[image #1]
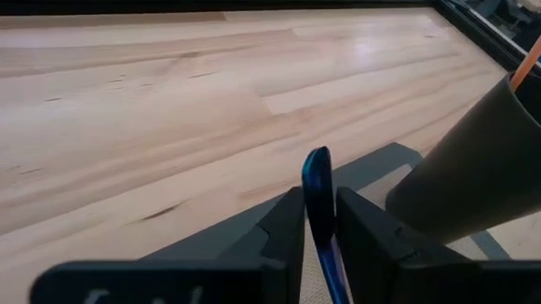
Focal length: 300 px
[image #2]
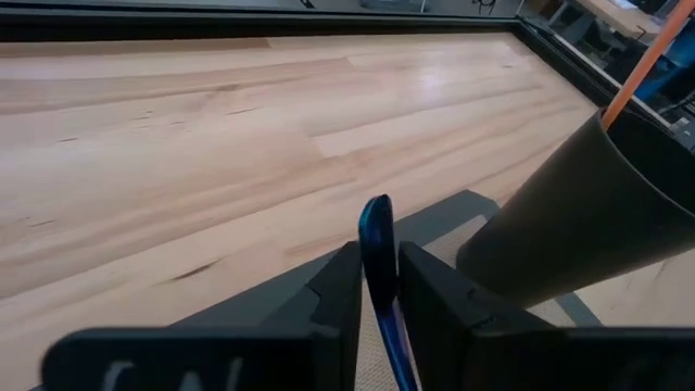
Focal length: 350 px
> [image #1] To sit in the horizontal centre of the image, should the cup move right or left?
Left.
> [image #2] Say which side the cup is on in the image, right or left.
Right.
